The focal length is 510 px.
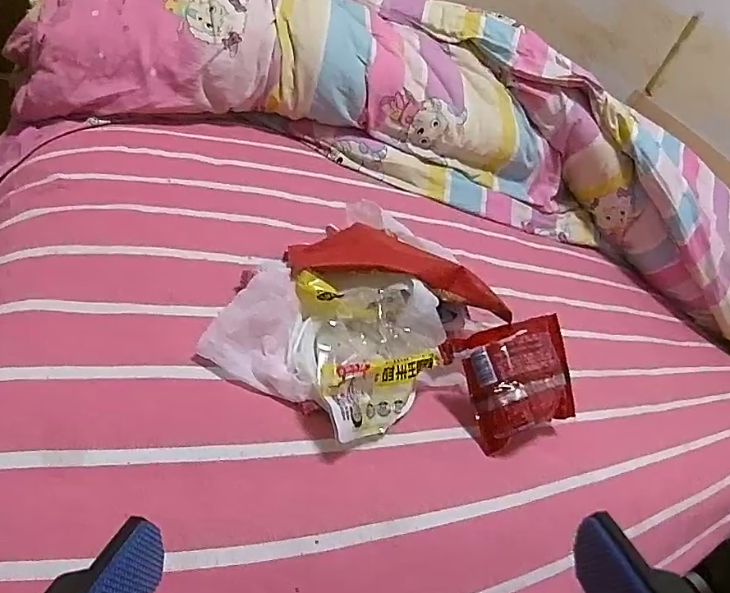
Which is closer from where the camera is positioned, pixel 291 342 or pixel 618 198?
pixel 291 342

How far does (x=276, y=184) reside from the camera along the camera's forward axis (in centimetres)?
58.9

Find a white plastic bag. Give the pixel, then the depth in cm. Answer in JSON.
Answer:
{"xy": [248, 336], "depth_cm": 35.3}

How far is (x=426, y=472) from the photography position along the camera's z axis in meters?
0.35

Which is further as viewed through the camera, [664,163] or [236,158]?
[664,163]

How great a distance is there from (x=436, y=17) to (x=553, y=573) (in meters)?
0.84

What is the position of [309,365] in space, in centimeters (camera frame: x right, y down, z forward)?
(-4.0, 4.9, 36.1)

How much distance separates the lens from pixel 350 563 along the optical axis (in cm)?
28.0

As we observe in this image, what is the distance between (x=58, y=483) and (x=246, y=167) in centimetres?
44.6

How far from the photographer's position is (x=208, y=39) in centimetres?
58.4

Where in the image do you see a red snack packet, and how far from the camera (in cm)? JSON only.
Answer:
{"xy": [517, 381], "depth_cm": 38.9}

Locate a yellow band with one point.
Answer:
[371, 369]

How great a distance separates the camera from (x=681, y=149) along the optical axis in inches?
37.95

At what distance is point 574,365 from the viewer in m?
0.56

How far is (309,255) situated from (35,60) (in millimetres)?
492

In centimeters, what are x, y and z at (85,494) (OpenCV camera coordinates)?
(-16.0, 10.7, 24.0)

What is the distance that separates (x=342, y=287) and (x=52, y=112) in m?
0.48

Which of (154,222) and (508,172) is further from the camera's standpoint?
(508,172)

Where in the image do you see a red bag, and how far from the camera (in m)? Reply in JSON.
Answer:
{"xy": [400, 262], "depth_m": 0.409}

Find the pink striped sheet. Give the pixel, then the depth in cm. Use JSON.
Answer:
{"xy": [223, 500], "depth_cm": 27.6}

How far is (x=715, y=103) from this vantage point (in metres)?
1.59

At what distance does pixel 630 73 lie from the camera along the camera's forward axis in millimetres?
1924

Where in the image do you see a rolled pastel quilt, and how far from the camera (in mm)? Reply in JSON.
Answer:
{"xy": [371, 81], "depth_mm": 679}
